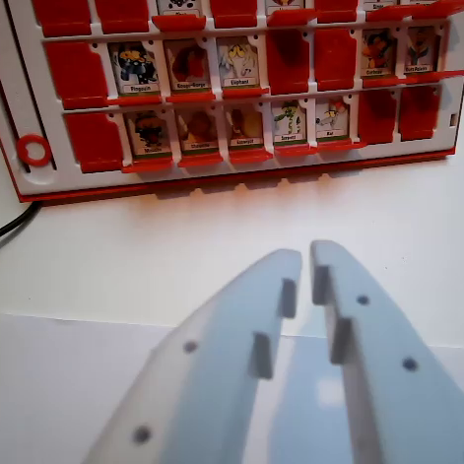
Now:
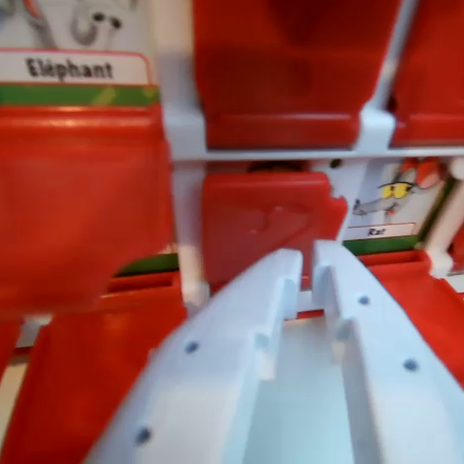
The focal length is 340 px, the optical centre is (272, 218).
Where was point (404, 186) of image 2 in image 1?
[333, 112]
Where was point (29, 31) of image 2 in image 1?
[232, 74]
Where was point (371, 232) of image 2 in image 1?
[328, 133]
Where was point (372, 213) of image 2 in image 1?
[326, 124]
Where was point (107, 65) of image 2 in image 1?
[247, 80]
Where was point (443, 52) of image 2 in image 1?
[323, 65]
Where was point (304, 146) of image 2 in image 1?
[294, 92]
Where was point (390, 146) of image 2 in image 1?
[318, 91]
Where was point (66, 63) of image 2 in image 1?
[238, 81]
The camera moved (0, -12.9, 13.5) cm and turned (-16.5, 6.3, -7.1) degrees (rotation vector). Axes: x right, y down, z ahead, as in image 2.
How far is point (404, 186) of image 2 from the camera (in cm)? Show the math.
Match in image 1: (333, 112)
Lens distortion: small
Corrected for the turn = (333, 112) rotated by (16.5, -6.3, 7.1) degrees = (322, 1)
Parallax in y = 1 - 186 = -185 px
Pixels from centre = 1 - 218 = -217 px
Depth = (focal length * move down - pixels from centre * move ahead) / parallax = (340 * (-12.9) - (-217) * 13.5) / (-185) = (-4386 - (-2929.5)) / (-185) = -1456.5 / (-185) = 7.9 cm
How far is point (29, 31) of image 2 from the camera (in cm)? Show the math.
Match in image 1: (232, 74)
Lens distortion: small
Corrected for the turn = (232, 74) rotated by (16.5, -6.3, 7.1) degrees = (211, -74)
Parallax in x = 211 - 29 = 182 px
Pixels from centre = 211 - 272 = -61 px
Depth = (focal length * move right - pixels from centre * move ahead) / parallax = (340 * 0 - (-61) * 13.5) / 182 = (0 - (-823.5)) / 182 = 823.5 / 182 = 4.5 cm
